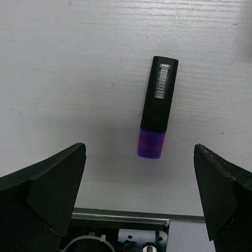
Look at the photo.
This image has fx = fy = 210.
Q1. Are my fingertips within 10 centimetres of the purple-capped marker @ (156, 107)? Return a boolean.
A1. true

